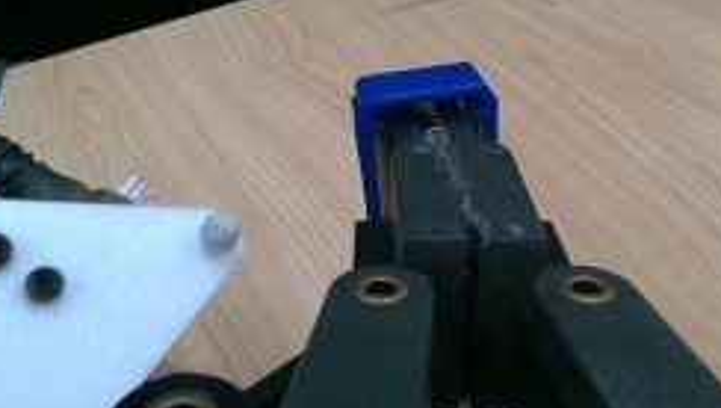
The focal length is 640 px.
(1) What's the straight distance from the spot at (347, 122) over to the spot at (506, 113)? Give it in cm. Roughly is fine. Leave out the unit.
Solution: 8
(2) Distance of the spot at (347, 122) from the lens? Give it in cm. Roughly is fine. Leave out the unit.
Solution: 32
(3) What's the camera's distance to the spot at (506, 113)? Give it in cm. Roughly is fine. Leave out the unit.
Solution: 32
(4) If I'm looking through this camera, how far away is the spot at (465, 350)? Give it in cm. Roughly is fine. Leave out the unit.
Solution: 8
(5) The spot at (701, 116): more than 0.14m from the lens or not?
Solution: Yes
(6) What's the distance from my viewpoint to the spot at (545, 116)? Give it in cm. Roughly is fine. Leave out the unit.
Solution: 31
